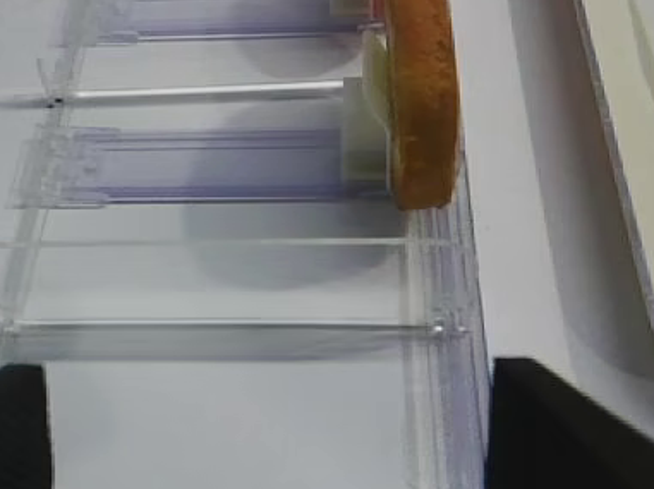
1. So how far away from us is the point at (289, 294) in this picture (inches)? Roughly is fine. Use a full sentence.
The distance between the lens and the point at (289, 294) is 14 in.
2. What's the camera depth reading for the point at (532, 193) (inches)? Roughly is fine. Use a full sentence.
Seen from the camera, the point at (532, 193) lies at a depth of 15 in.
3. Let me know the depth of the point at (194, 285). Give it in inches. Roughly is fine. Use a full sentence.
The distance between the lens and the point at (194, 285) is 14 in.
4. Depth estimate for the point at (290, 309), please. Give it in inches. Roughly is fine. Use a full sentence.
The image puts the point at (290, 309) at a depth of 14 in.
